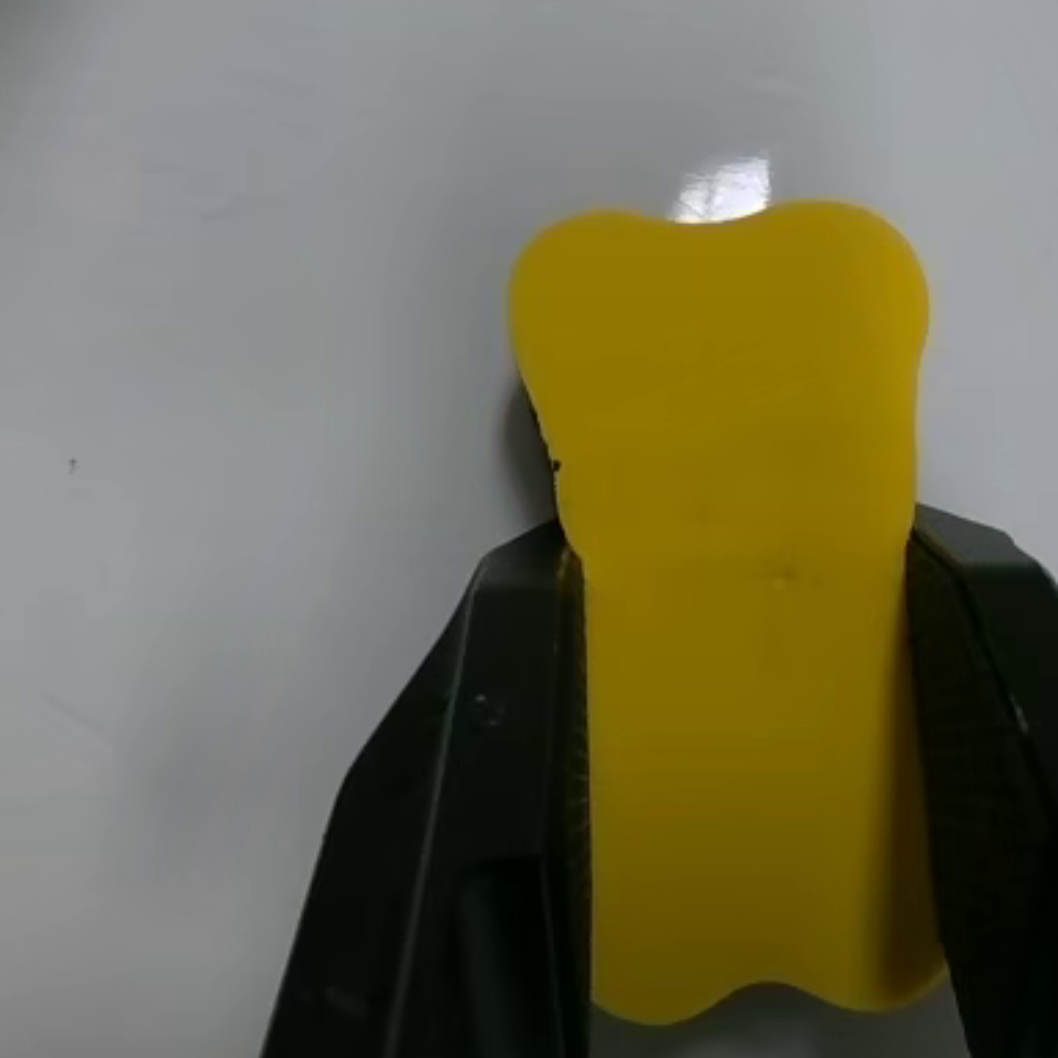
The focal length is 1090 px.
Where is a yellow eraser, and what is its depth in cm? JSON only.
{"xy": [725, 596], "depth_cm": 8.8}
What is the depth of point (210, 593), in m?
0.10
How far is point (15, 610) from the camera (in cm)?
10.1
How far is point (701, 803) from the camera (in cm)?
8.5
